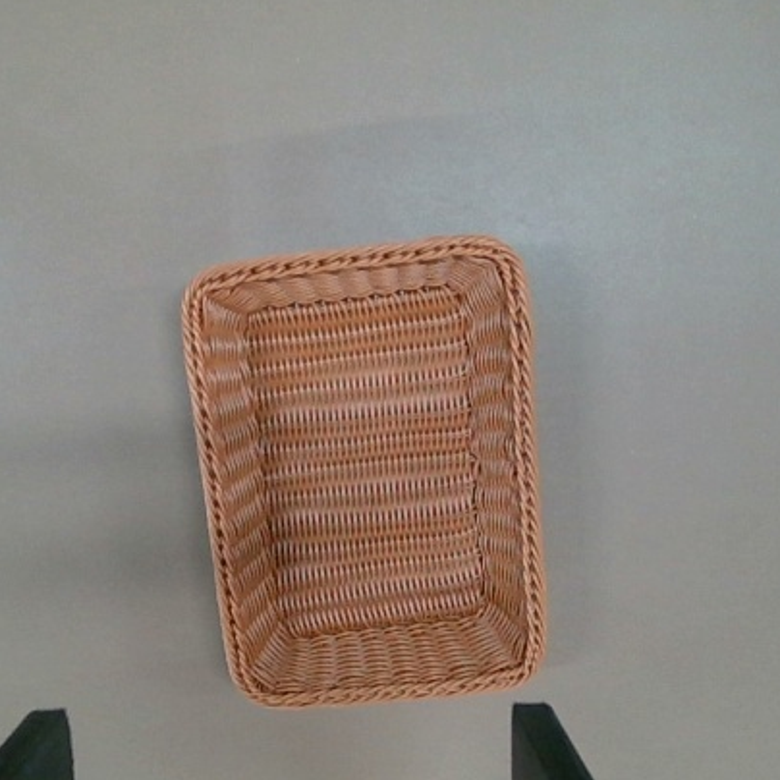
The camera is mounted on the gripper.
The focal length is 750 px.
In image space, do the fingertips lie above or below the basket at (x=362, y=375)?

below

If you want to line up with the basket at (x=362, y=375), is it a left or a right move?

right

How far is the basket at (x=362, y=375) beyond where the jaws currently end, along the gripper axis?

17.0 in

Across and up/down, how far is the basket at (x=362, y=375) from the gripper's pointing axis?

1.2 in right, then 2.6 in up

